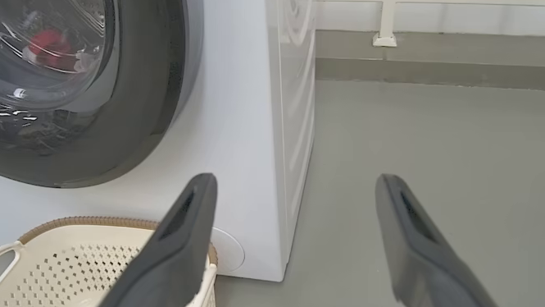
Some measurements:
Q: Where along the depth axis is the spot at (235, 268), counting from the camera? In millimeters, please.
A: 641 mm
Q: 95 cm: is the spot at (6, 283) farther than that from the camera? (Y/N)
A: N
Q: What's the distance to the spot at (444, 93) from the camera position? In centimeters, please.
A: 118.1 cm
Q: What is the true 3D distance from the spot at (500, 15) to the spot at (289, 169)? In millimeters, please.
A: 1115 mm
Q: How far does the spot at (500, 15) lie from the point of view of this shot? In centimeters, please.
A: 130.6 cm
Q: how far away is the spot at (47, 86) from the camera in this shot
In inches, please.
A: 21.6 in
